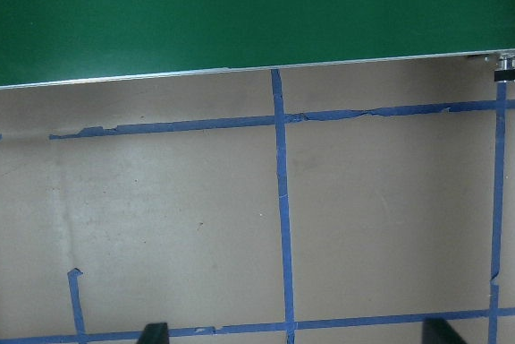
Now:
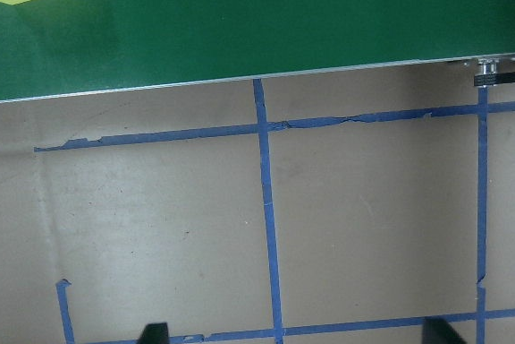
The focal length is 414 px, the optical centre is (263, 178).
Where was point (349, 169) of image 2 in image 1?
[365, 163]
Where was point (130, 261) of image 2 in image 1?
[143, 251]
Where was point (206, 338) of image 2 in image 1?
[217, 330]
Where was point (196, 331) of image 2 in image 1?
[207, 323]
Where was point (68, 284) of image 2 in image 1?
[80, 273]
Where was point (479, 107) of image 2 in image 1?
[498, 103]
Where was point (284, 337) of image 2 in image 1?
[296, 330]
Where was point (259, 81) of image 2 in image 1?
[277, 71]
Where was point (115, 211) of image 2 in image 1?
[129, 201]
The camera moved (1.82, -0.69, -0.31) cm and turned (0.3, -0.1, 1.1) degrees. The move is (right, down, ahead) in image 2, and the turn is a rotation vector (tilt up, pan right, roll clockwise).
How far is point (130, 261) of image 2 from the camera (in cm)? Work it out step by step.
Match in image 1: (143, 251)
Lens distortion: small
Without the rotation = (143, 251) rotated by (-0.3, 0.1, -1.1) degrees = (145, 255)
Parallax in x = 145 - 130 = 15 px
Pixels from centre = 145 - 263 = -118 px
Depth = (focal length * move right - pixels from centre * move ahead) / parallax = (414 * 1.82 - (-118) * (-0.31)) / 15 = (753.48 - 36.58) / 15 = 716.9 / 15 = 47.8 cm
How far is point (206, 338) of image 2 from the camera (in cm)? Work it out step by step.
Match in image 1: (217, 330)
Lens distortion: small
Without the rotation = (217, 330) rotated by (-0.3, 0.1, -1.1) degrees = (221, 333)
Parallax in x = 221 - 206 = 15 px
Pixels from centre = 221 - 263 = -42 px
Depth = (focal length * move right - pixels from centre * move ahead) / parallax = (414 * 1.82 - (-42) * (-0.31)) / 15 = (753.48 - 13.02) / 15 = 740.46 / 15 = 49.4 cm
